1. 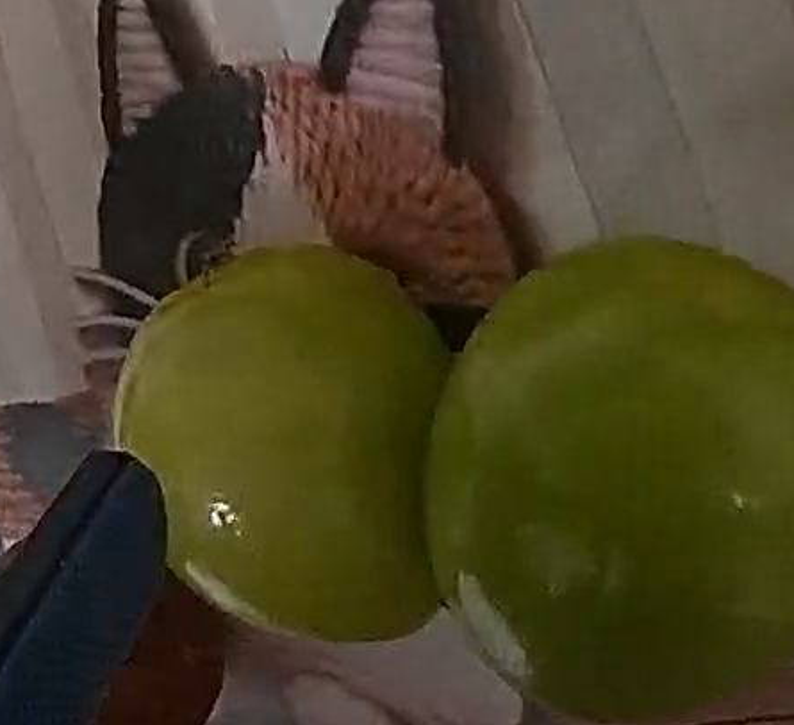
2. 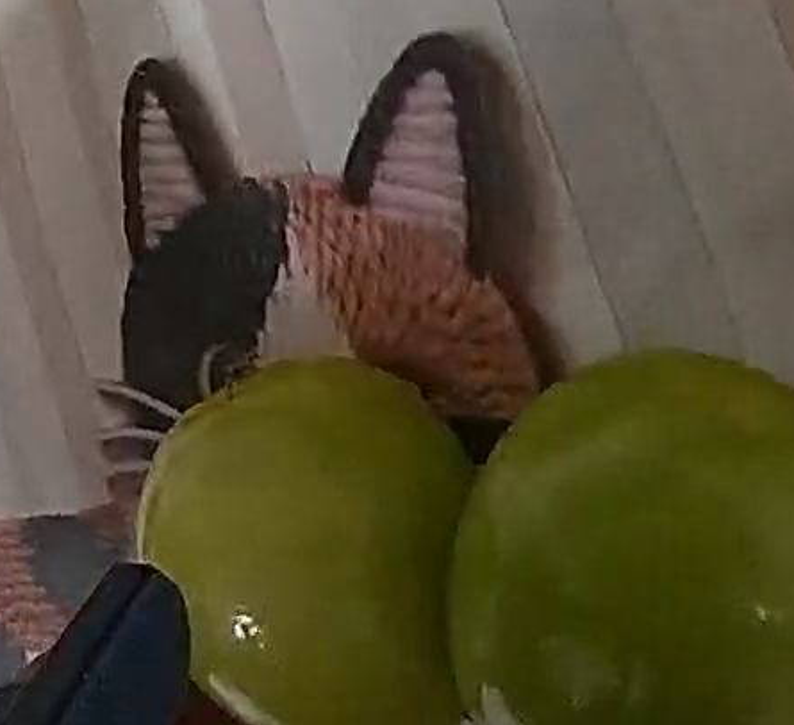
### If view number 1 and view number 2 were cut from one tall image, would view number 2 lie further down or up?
up

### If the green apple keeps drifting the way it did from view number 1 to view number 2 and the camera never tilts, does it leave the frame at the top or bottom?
bottom

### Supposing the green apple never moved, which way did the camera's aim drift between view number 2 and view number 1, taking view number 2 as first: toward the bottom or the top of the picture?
the bottom

